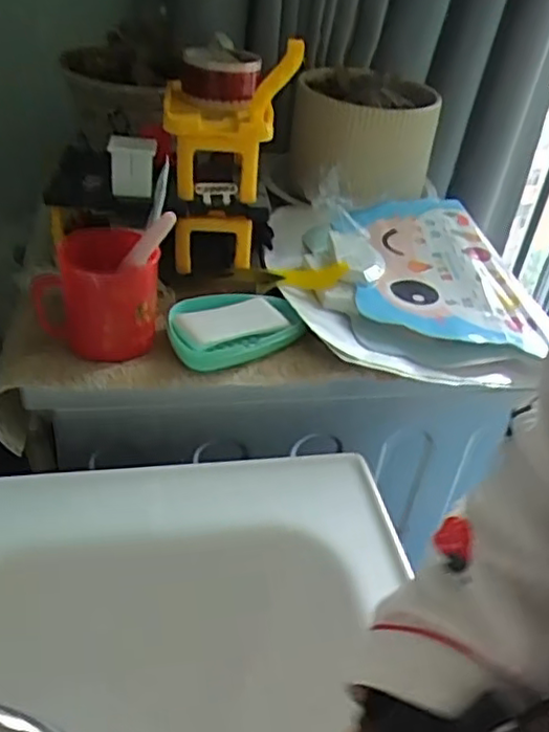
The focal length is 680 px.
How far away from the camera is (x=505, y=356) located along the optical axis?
655 mm

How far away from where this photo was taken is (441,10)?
3.401 feet

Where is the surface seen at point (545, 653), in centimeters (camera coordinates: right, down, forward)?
(12.2, 13.0, 30.4)

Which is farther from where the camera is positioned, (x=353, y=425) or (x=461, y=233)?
(x=461, y=233)

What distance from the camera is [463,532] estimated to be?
336 mm

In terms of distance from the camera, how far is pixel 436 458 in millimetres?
722

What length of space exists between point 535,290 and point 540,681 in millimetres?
1413

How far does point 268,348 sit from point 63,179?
273 mm

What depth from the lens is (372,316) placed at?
685 mm

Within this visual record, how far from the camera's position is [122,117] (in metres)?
0.77

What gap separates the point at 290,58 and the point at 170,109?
4.88 inches

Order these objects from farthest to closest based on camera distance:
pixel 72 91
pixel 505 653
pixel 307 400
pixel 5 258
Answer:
pixel 5 258, pixel 72 91, pixel 307 400, pixel 505 653

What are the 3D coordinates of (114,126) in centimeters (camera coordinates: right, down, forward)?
(-18.3, -27.4, 79.1)

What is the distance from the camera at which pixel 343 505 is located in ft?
1.89

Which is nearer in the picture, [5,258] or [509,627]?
[509,627]

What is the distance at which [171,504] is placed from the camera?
1.848ft

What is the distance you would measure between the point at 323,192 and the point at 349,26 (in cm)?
36.4

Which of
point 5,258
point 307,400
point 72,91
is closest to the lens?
point 307,400

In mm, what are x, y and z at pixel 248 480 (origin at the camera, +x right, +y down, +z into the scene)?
(-22, 98, 588)

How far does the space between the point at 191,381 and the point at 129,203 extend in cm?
19.4

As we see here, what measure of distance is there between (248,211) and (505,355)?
0.953 feet

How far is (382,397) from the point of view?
67.3cm

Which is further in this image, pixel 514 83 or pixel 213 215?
pixel 514 83
